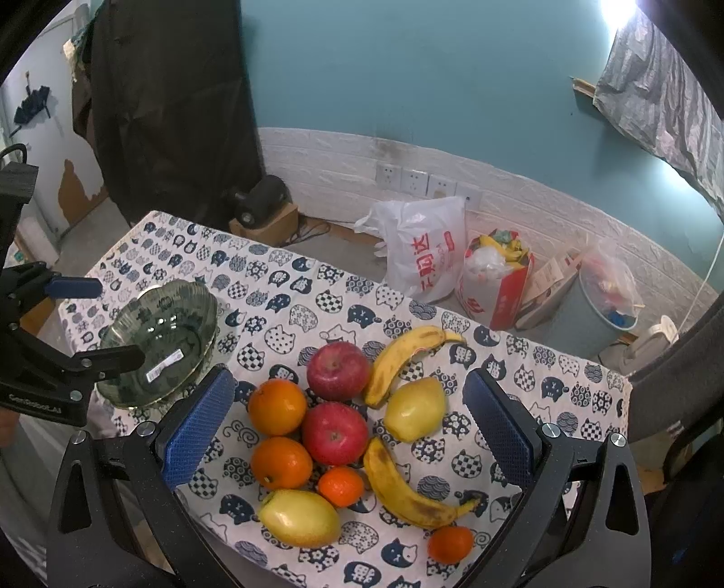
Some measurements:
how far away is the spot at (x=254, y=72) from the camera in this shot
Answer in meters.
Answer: It's roughly 0.730 m from the lens.
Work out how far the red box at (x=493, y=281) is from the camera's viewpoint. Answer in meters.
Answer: About 0.612 m.
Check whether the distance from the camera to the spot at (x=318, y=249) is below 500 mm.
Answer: No.
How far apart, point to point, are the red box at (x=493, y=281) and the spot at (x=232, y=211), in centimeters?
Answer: Close to 94.8 cm.
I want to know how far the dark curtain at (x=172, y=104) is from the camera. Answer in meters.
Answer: Looks like 0.561 m.
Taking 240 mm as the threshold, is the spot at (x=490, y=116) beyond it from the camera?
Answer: Yes.
